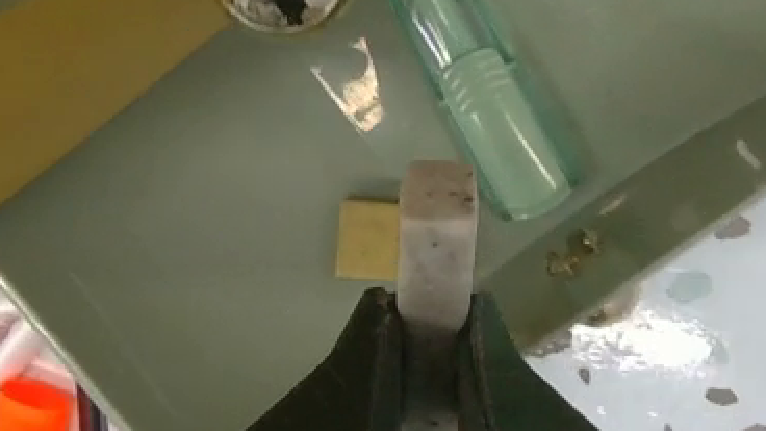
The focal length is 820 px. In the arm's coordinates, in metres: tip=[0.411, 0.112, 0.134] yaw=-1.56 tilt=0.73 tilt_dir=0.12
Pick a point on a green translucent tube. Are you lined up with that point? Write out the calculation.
Green translucent tube: at (517, 161)
Spot straight below the gripper: (431, 309)
Error right in the image ≈ 0.014 m
Error up in the image ≈ 0.019 m
Image right, in the arm's axes = (cos(yaw), sin(yaw)) = (cos(-1.56), sin(-1.56)) = (0.011, -1.000)
Image up, in the arm's axes = (-sin(yaw), cos(yaw)) = (1.000, 0.011)
Move = error right × image right + error up × image up = 0.014 × (0.011, -1.000) + 0.019 × (1.000, 0.011) = (0.019, -0.014) m
New position = tip + move = (0.411, 0.112) + (0.019, -0.014) = (0.430, 0.098) m
Distance to move = √(0.019² + (-0.014)²) = 0.024 m
Lined up (within 0.02 m)? 0.024 ≥ 0.02, so no
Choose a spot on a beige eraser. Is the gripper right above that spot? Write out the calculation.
Beige eraser: at (369, 223)
Spot straight below the gripper: (431, 309)
Error right in the image ≈ -0.026 m
Error up in the image ≈ 0.001 m
Image right, in the arm's axes = (cos(yaw), sin(yaw)) = (cos(-1.56), sin(-1.56)) = (0.011, -1.000)
Image up, in the arm's axes = (-sin(yaw), cos(yaw)) = (1.000, 0.011)
Move = error right × image right + error up × image up = -0.026 × (0.011, -1.000) + 0.001 × (1.000, 0.011) = (0.001, 0.026) m
New position = tip + move = (0.411, 0.112) + (0.001, 0.026) = (0.412, 0.138) m
Distance to move = √(0.001² + 0.026²) = 0.026 m
Lined up (within 0.02 m)? 0.026 ≥ 0.02, so no
